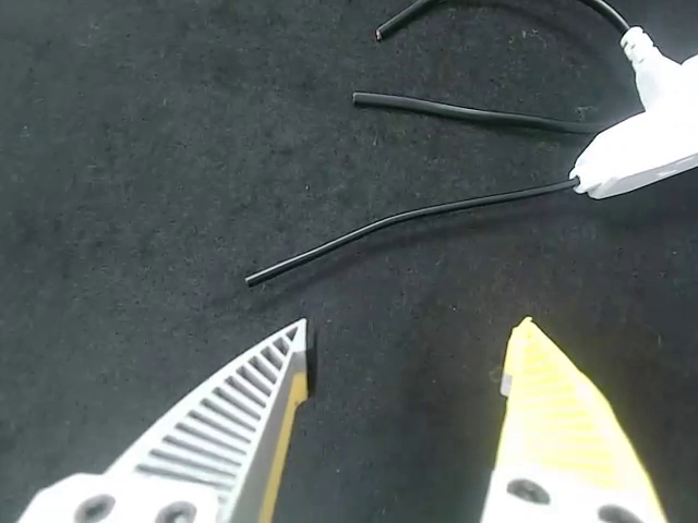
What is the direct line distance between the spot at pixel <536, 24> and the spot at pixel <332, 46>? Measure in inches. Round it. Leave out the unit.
4

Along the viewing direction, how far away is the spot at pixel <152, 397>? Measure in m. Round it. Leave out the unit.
0.18

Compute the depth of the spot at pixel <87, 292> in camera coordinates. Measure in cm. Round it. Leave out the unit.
19

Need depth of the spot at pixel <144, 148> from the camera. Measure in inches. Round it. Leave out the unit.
8

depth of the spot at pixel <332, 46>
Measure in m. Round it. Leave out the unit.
0.22

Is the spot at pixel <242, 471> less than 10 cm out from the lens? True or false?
true

